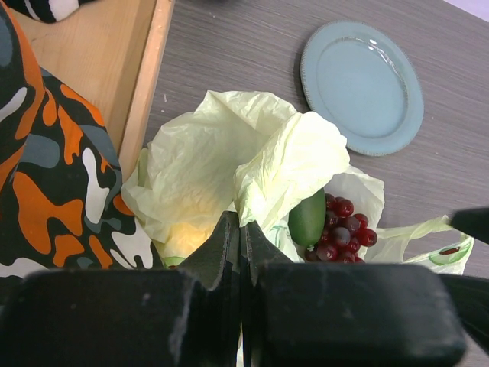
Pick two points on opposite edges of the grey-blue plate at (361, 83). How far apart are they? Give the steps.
True span ≈ 21.7 cm
Edge pixels: (313, 35), (412, 138)
Span in pixels = √((412 − 313)² + (138 − 35)²) = 143 px
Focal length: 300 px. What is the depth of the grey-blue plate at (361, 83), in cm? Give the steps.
Depth = focal length × true span / span in pixels = 300 × 21.7 / 143 = 45.5 cm
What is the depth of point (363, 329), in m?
0.030
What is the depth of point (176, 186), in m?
0.234
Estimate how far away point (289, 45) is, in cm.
43.9
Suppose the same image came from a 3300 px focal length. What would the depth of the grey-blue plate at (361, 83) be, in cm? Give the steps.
Depth = focal length × true span / span in pixels = 3300 × 21.7 / 143 = 500.8 cm
